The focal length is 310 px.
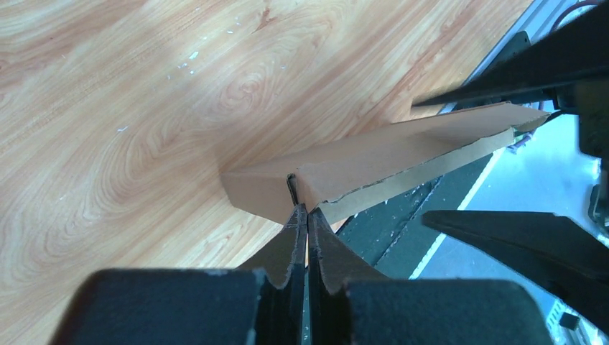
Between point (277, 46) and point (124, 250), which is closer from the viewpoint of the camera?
point (124, 250)

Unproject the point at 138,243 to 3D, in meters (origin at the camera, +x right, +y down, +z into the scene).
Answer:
(-0.130, 0.052, 0.235)

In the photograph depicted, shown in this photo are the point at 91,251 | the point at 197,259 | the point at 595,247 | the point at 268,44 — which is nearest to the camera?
the point at 595,247

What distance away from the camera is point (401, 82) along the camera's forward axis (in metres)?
0.36

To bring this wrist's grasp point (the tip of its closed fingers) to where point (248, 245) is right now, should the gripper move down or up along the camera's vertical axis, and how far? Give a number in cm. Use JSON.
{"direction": "down", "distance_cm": 4.5}

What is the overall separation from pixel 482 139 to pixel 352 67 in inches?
7.22

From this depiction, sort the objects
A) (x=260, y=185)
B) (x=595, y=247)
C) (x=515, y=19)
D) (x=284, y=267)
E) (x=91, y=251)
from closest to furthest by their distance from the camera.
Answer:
(x=284, y=267), (x=595, y=247), (x=260, y=185), (x=91, y=251), (x=515, y=19)

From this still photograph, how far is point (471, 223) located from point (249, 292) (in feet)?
0.54

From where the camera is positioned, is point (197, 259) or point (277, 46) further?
point (277, 46)

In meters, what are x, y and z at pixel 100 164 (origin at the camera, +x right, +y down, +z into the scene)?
(-0.150, -0.008, 0.220)

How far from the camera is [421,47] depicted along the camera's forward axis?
0.37 m

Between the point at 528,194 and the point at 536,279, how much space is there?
0.46 meters

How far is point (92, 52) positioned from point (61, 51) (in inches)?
0.68

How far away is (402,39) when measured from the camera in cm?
35.9

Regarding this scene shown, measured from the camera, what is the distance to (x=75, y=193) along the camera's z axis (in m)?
0.21

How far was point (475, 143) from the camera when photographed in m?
0.17

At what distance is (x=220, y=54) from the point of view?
0.26 m

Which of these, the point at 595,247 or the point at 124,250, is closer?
the point at 595,247

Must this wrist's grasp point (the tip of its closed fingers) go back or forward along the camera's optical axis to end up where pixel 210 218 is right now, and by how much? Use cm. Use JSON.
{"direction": "forward", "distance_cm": 11.1}

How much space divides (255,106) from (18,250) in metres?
0.19

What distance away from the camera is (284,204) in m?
0.16

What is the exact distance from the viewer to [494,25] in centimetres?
44.6

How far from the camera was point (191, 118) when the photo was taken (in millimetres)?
249

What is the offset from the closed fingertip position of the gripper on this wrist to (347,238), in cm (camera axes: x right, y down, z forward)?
(4.1, 4.9, 18.1)

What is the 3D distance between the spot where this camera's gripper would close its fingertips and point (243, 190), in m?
0.08

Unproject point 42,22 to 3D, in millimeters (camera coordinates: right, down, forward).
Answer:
(-175, -100, 201)

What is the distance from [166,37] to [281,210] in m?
0.17
